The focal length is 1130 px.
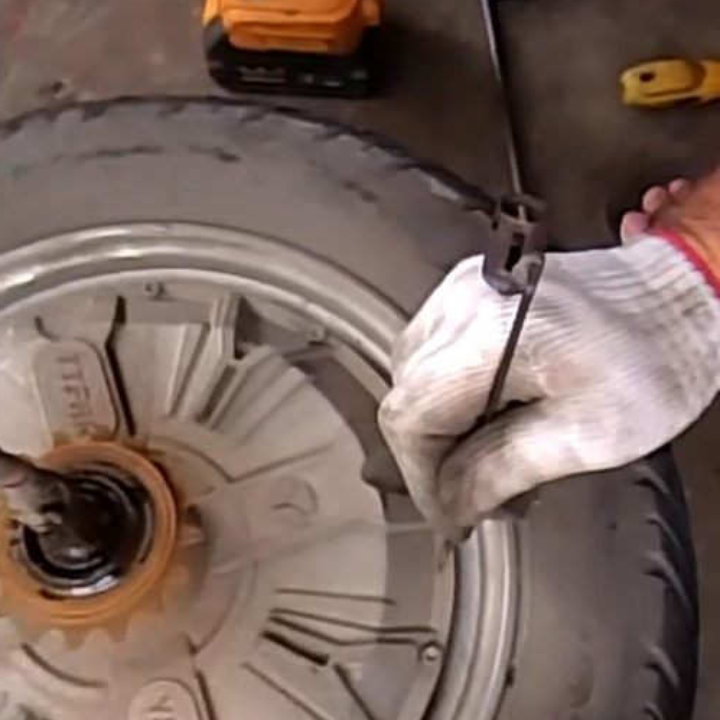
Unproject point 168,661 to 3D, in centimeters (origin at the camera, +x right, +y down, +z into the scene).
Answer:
(-6.3, 10.0, 38.9)

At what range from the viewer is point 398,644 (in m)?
0.393

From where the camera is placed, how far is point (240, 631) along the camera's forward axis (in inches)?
15.42

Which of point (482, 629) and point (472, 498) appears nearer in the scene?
point (472, 498)

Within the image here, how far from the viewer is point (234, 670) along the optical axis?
1.271 ft

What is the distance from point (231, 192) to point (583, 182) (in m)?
0.329

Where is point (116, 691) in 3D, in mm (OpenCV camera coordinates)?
(-79, 109, 388)

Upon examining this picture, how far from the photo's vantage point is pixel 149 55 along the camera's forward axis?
0.773 metres

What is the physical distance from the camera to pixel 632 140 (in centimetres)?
72.3

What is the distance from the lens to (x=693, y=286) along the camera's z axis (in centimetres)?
36.2

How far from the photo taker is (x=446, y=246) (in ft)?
1.444

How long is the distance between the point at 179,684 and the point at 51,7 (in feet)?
1.784

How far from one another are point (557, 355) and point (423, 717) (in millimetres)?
148

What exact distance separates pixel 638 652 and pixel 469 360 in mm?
124

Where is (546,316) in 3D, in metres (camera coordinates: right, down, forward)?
(0.059, -0.014, 0.346)

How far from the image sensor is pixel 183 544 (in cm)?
35.3

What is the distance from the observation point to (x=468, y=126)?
0.736m

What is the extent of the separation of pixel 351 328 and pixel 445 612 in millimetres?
118

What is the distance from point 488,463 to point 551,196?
1.294 ft
